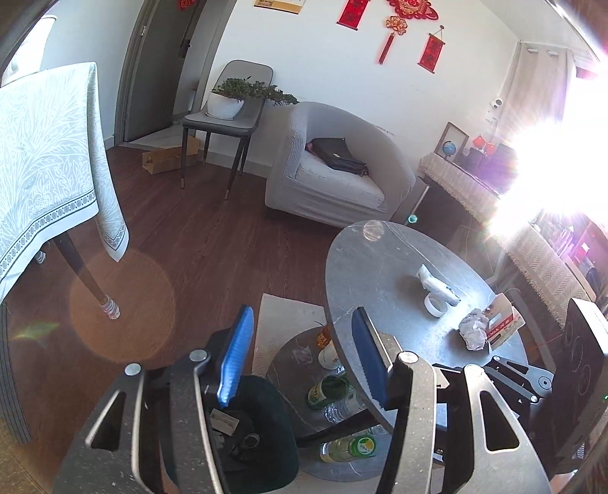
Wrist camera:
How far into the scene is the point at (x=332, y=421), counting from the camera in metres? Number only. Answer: 0.456
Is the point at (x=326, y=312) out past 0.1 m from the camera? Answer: Yes.
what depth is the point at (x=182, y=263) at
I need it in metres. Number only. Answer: 0.844
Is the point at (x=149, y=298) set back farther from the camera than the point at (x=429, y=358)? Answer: Yes.
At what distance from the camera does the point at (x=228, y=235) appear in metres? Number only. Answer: 1.071
